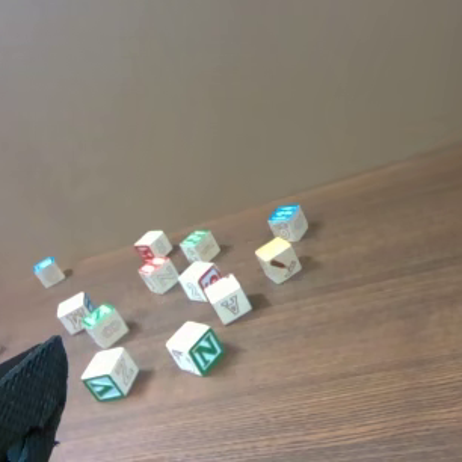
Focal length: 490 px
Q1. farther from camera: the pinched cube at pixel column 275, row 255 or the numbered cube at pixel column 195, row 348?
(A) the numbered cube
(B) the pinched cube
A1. B

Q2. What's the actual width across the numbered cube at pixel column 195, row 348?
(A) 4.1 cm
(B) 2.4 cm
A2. A

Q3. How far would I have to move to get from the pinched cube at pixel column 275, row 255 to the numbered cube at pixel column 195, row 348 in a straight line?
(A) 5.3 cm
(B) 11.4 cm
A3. B

